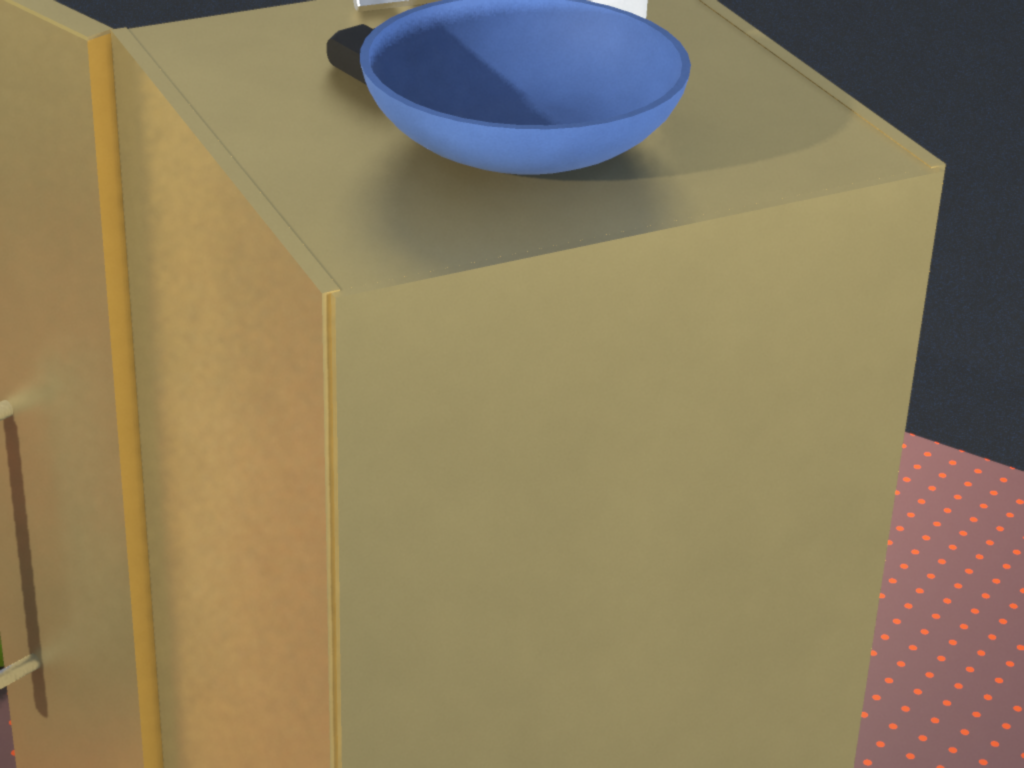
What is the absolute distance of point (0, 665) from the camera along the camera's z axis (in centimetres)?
136.6

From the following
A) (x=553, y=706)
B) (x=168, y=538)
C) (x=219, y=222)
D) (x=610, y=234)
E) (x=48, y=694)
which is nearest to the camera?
(x=610, y=234)

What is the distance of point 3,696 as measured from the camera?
1358mm

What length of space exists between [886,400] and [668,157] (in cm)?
12.7

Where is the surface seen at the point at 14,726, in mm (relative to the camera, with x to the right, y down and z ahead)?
(-254, 175, 1116)

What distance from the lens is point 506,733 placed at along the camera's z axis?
805 millimetres

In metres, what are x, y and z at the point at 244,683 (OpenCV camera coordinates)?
(-0.106, 0.118, 0.866)

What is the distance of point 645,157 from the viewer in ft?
2.501

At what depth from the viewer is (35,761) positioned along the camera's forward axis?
1.114 m

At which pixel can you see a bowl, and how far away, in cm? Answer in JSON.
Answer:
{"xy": [524, 81], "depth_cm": 79.7}

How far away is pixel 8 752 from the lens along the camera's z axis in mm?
1316

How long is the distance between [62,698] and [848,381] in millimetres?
462

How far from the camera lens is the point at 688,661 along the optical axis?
0.830 meters

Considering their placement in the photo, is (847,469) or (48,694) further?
(48,694)

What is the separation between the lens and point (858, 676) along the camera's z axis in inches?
34.64

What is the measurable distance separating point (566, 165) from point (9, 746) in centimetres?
73.6

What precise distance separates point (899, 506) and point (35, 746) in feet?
2.279

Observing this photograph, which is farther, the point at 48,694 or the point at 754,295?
the point at 48,694
